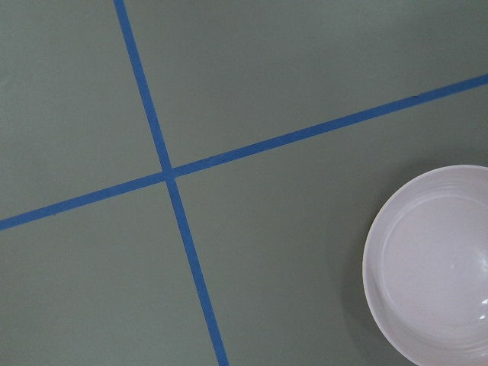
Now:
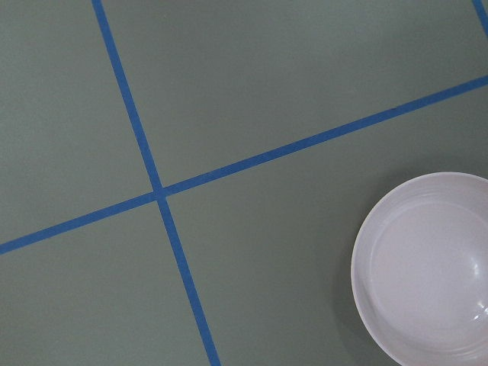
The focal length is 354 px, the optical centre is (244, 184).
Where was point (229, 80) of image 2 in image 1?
[245, 59]
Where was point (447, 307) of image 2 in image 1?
[457, 303]
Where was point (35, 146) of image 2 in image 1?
[42, 120]
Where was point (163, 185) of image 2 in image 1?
[173, 166]
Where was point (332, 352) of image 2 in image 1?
[338, 343]
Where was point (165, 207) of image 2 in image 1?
[173, 188]
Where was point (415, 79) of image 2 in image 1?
[440, 67]
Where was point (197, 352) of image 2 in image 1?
[201, 336]
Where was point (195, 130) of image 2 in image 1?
[208, 110]
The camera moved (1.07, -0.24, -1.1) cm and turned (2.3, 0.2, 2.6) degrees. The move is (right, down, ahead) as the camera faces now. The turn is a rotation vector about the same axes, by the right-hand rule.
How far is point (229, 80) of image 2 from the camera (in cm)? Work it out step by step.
Same point in image 1: (245, 59)
Lens distortion: small
Without the rotation = (245, 59) rotated by (-2.3, -0.2, -2.6) degrees = (238, 75)
Shift in x = 238 − 229 = 9 px, too small to triangulate
Estimated depth ≈ 38.4 cm
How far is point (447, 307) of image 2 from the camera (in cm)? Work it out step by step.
Same point in image 1: (457, 303)
Lens distortion: small
Without the rotation = (457, 303) rotated by (-2.3, -0.2, -2.6) degrees = (464, 309)
Shift in x = 464 − 447 = 17 px
Pixels from centre = 464 − 244 = 220 px
Depth = (focal length × move right − pixels from centre × move ahead) / shift = (354 × 1.07 − 220 × (-1.1)) / 17 = (378.78 − (-242)) / 17 = 620.78 / 17 = 36.5 cm
